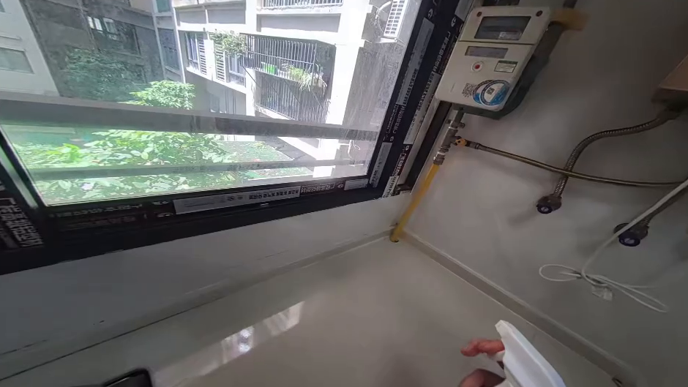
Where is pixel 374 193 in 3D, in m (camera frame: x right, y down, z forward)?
(0.094, 0.000, 0.718)

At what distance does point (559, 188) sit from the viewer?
439 mm

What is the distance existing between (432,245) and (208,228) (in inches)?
24.04

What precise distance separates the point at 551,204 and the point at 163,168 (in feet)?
22.278

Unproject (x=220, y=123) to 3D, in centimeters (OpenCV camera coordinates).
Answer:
(-18.8, -14.8, 43.8)

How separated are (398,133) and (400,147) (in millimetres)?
48

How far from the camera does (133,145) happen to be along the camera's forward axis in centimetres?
541.7

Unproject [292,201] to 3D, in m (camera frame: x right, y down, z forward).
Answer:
(-0.116, 0.025, 0.613)

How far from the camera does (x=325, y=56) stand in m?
4.397

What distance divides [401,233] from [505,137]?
1.782 ft

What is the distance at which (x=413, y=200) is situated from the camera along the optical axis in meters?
0.804

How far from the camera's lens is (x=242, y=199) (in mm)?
543

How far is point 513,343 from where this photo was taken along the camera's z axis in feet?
0.639

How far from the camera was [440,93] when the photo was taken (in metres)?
0.472

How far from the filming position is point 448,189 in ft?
2.296

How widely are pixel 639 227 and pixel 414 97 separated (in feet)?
2.005

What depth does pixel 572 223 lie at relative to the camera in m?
0.458
